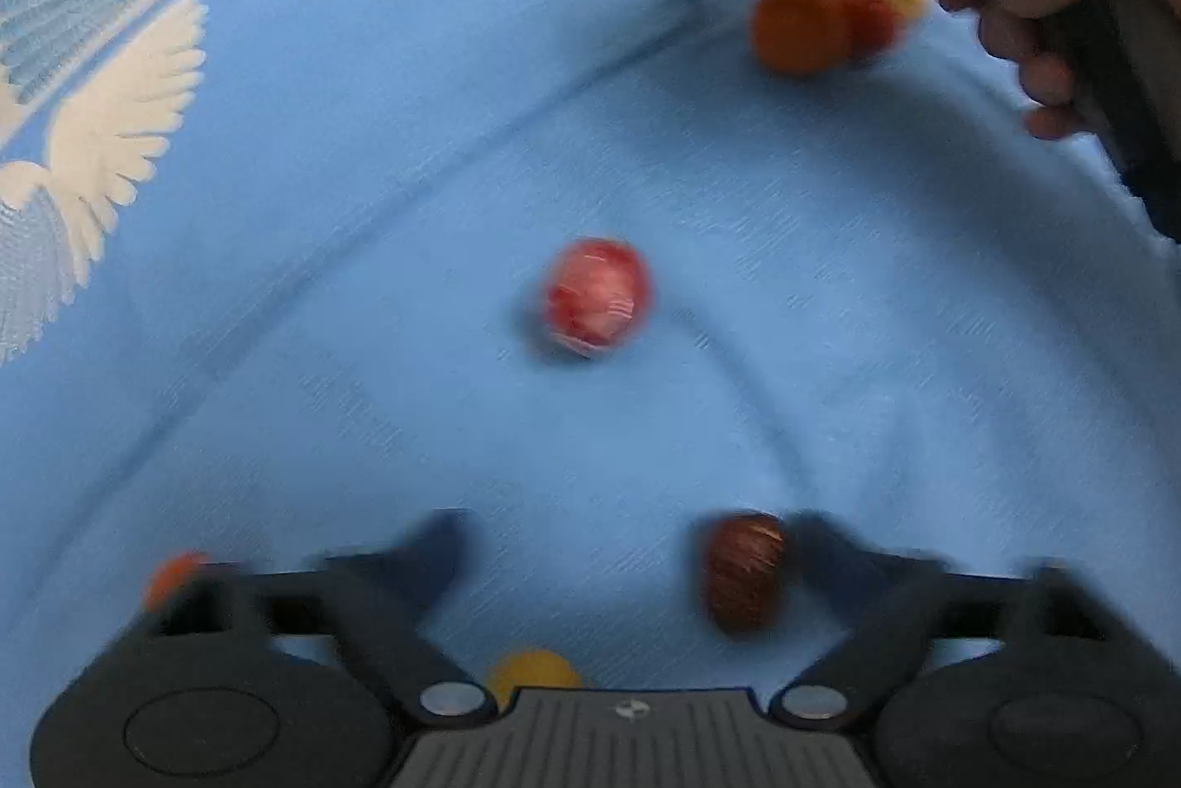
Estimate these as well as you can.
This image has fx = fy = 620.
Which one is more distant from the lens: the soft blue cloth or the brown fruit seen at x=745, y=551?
The soft blue cloth.
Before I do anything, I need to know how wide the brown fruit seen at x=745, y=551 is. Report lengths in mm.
18 millimetres.
